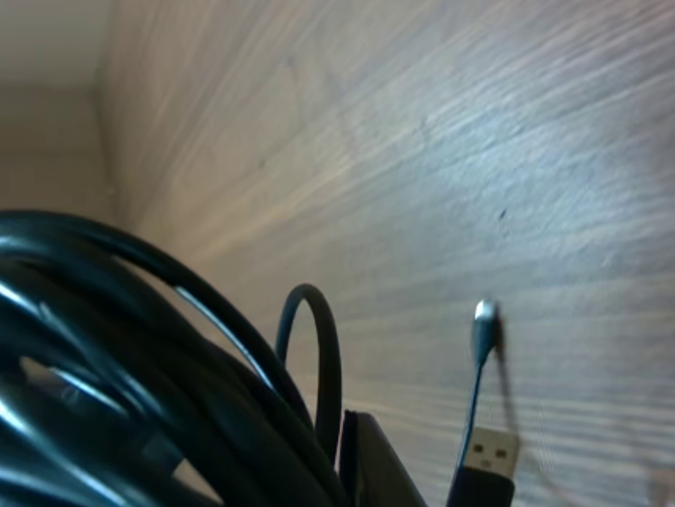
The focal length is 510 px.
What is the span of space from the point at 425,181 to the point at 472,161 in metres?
0.032

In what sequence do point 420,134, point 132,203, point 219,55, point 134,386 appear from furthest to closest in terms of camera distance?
point 132,203, point 219,55, point 420,134, point 134,386

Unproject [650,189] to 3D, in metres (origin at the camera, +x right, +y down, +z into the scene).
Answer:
(0.106, -0.022, 0.173)

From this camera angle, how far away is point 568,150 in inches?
7.64

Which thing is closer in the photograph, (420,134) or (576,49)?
(576,49)

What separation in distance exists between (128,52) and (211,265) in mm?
334

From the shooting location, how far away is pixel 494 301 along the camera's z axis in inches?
9.23

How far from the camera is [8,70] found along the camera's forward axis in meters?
0.755

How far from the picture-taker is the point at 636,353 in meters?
0.185

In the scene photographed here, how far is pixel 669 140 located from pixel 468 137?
0.084 m

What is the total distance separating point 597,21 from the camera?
7.01 inches

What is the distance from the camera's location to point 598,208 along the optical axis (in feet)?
0.619

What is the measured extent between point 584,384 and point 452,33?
16.1 centimetres

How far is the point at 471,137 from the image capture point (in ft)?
0.757

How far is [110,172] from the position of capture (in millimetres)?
853

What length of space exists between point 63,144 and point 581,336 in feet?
2.830

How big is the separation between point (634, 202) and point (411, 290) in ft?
0.415

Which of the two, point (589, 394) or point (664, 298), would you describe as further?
point (589, 394)

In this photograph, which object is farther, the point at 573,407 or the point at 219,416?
the point at 573,407

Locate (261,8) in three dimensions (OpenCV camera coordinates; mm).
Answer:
(-54, -176, 364)

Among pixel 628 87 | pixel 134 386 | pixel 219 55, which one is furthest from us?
pixel 219 55

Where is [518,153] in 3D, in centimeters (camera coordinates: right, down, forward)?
(7.5, -4.2, 21.2)

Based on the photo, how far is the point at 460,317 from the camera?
0.254 meters
